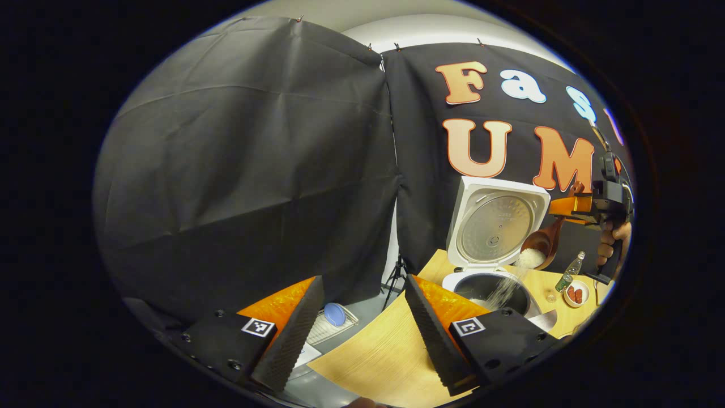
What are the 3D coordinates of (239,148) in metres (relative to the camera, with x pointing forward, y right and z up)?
(0.358, -0.310, 0.169)

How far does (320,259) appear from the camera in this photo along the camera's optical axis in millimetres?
691

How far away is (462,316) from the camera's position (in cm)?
7.4

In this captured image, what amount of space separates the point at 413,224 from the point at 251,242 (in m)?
0.88

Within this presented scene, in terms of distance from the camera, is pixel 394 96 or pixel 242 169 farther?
pixel 394 96

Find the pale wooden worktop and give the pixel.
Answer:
(385,352)

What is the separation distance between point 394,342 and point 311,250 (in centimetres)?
46.2

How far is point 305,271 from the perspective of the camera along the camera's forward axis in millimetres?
633

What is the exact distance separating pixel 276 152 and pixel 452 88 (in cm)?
88.6

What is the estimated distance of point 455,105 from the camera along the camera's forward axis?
67.0cm

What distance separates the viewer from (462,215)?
330 millimetres

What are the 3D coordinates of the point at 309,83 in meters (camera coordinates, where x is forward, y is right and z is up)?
(0.471, -0.185, 0.491)

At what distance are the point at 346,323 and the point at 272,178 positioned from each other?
52.82 inches

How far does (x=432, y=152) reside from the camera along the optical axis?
2.840 ft

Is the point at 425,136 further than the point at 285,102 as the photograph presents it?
Yes

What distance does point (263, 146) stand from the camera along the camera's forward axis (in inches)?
16.09

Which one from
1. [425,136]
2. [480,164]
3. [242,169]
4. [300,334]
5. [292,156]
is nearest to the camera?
[300,334]

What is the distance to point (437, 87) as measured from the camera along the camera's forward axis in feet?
2.28
